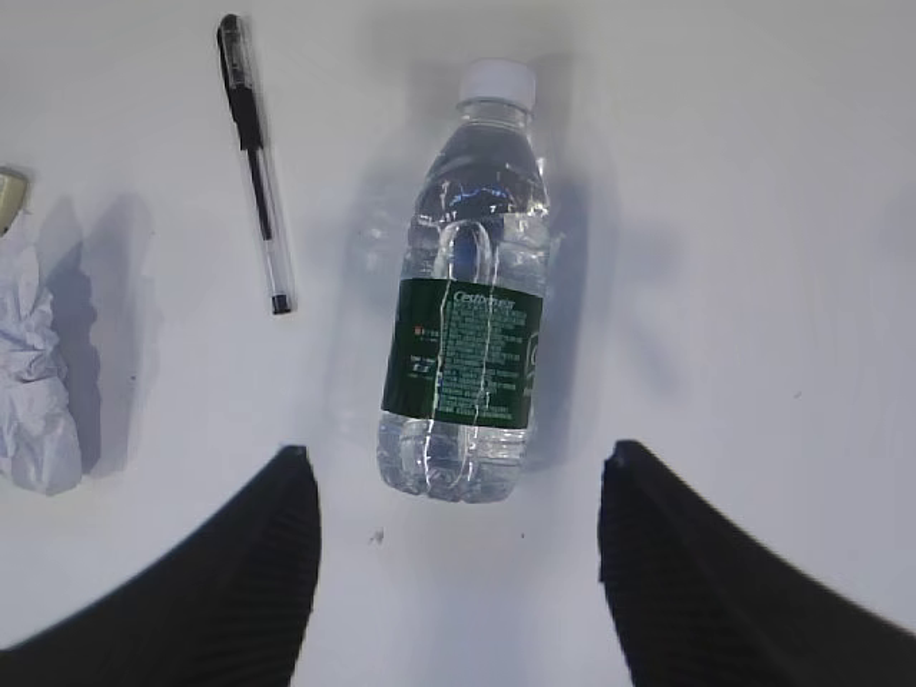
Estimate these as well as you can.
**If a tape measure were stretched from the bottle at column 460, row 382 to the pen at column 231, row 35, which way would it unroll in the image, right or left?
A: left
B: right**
A

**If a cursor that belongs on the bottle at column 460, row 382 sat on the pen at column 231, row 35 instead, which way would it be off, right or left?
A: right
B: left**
B

